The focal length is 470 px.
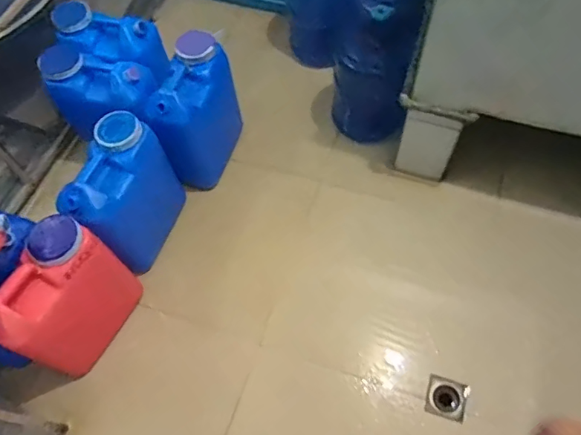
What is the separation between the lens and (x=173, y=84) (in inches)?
54.70

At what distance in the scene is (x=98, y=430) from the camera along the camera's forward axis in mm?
1330

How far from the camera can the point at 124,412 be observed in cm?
135.8

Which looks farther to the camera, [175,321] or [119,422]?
[175,321]

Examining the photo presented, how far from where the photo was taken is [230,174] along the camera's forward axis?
1.646 m

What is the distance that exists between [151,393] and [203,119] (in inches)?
32.77

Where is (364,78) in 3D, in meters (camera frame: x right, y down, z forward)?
(0.236, -0.444, 1.513)

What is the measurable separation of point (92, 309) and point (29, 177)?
0.609 metres

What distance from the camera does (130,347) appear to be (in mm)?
1408

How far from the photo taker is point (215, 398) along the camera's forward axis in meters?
1.419

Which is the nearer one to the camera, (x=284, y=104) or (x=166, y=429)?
(x=166, y=429)

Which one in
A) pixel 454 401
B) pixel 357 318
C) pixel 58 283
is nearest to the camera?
pixel 58 283

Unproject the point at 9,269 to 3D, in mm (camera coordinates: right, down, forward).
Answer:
(-710, 130, 1198)

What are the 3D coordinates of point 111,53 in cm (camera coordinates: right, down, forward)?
(-56.7, -51.8, 150.0)

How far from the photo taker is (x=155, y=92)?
4.600ft

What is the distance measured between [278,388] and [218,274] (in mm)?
414

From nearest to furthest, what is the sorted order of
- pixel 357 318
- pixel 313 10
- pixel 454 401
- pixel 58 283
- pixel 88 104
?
pixel 58 283 → pixel 454 401 → pixel 88 104 → pixel 357 318 → pixel 313 10

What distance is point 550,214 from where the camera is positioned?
58.97 inches

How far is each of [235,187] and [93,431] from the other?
0.852 metres

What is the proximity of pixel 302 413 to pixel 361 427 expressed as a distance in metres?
0.177

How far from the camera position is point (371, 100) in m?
1.553

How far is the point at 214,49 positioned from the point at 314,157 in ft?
1.629

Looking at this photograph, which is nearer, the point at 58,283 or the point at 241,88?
the point at 58,283
